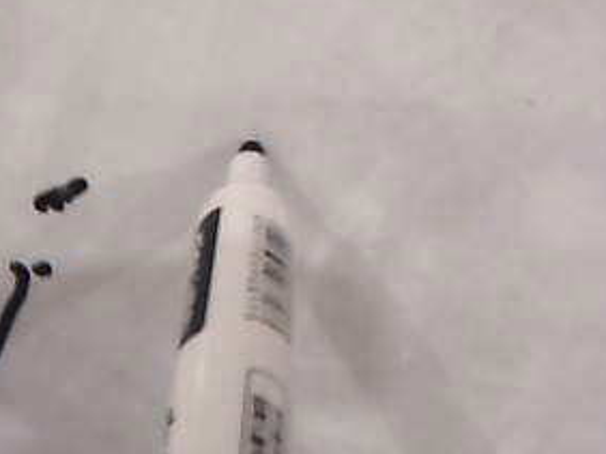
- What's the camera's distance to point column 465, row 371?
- around 17.9 cm
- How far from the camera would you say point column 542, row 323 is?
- around 17.5 cm
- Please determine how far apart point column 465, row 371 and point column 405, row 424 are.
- around 1.6 cm
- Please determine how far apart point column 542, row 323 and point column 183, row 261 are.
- around 6.5 cm
